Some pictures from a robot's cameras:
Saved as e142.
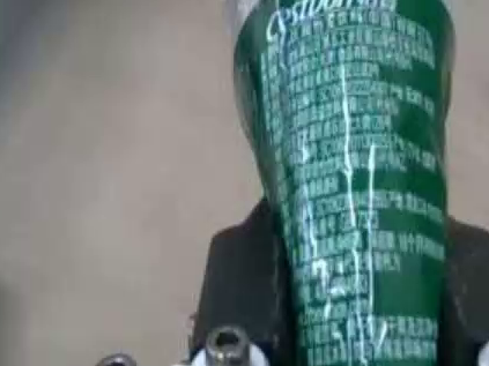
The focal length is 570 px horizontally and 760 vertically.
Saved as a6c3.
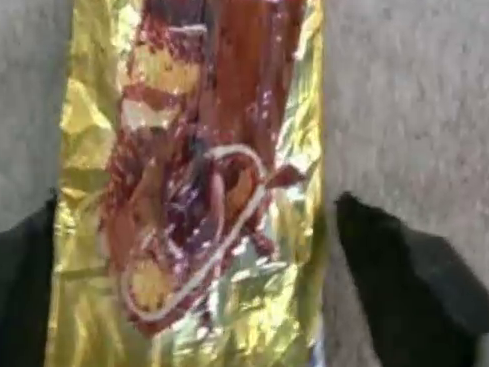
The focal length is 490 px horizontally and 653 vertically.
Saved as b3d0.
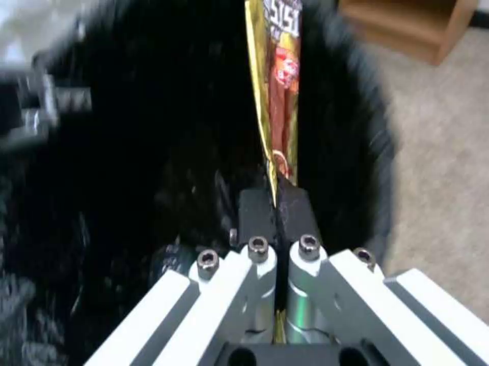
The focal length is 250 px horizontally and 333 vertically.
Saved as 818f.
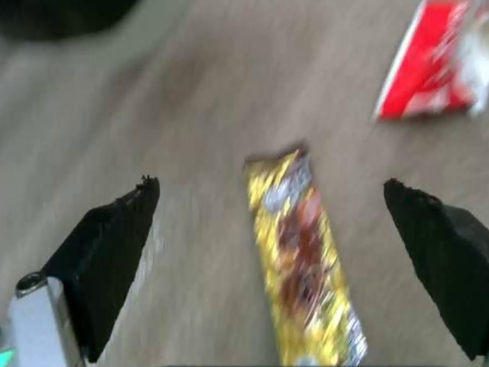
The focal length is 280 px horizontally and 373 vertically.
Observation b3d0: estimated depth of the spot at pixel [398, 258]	49.0 cm
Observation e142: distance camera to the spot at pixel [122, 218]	69.2 cm
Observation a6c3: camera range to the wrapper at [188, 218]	11.4 cm
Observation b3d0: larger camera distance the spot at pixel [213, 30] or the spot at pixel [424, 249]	the spot at pixel [424, 249]
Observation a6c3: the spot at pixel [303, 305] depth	11.7 cm
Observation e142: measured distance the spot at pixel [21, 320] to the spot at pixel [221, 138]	28.1 cm
